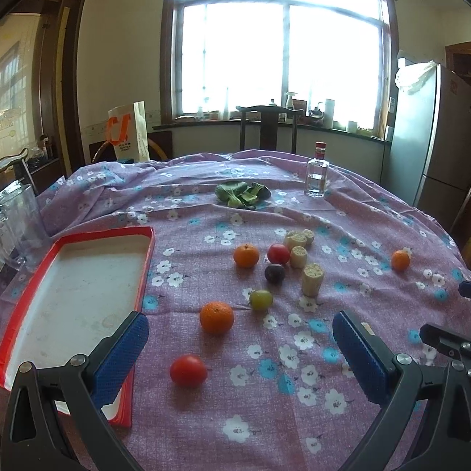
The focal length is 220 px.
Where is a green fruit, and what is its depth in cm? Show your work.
Pixel: (261, 298)
Edges: (249, 300), (272, 300)
Span in the image = 272 - 249 = 23 px
Real span: about 2.7 cm
Distance = focal length * real span / span in the image = 220 * 2.7 / 23 = 25.8 cm
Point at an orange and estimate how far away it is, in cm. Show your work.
Pixel: (216, 316)
Edges: (199, 318), (233, 318)
Span in the image = 233 - 199 = 34 px
Real span: about 3.6 cm
Distance = focal length * real span / span in the image = 220 * 3.6 / 34 = 23.3 cm
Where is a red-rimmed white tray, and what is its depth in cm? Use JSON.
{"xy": [88, 283], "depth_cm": 27.7}
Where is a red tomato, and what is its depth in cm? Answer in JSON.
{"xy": [188, 371], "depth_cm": 17.2}
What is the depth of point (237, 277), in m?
0.31
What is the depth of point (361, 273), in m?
0.32
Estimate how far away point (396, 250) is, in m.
0.35
